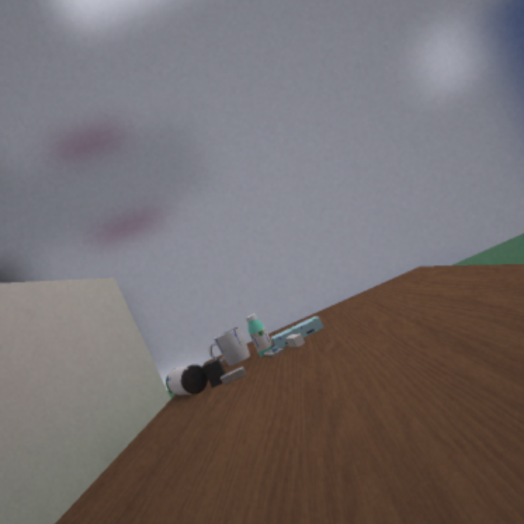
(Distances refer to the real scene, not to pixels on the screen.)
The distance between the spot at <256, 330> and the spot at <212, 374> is 18.3 cm.
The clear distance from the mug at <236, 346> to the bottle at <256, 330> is 6.2 cm.
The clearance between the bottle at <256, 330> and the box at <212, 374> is 13.4 cm.
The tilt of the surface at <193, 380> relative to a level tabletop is 90 deg.
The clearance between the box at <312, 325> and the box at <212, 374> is 16.2 cm.
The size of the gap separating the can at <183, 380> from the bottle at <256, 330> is 16.3 cm.
